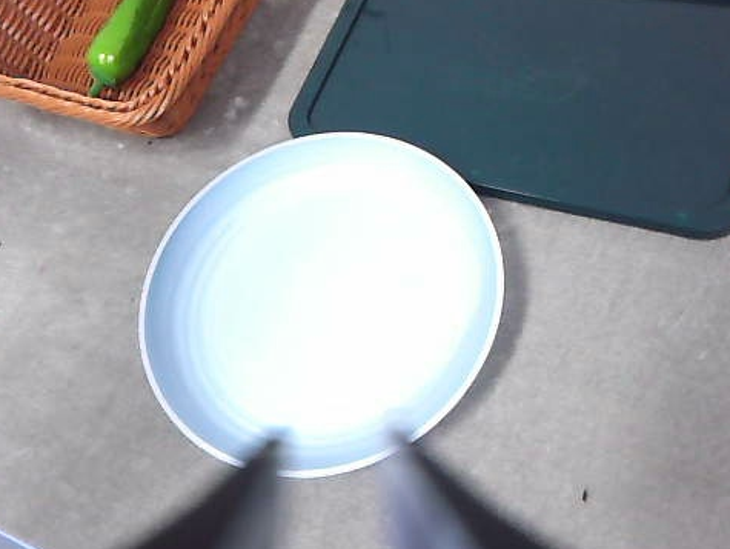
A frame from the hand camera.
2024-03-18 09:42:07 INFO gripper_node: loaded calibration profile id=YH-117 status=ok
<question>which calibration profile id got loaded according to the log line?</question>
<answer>the loaded calibration profile id was YH-117.</answer>
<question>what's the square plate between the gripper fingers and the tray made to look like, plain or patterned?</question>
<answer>it's round, not square, and looks plain</answer>
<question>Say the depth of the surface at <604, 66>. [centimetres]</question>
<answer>41.6 centimetres</answer>
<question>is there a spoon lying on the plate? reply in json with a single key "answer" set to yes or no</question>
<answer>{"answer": "no"}</answer>
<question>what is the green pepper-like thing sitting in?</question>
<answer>a brown wicker basket</answer>
